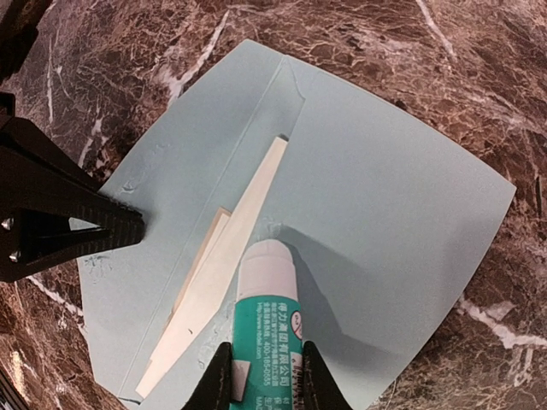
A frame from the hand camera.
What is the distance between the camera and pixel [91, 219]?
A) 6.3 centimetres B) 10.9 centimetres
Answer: B)
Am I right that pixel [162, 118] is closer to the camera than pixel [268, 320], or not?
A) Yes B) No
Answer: B)
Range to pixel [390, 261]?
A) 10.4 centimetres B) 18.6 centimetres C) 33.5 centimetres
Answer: A)
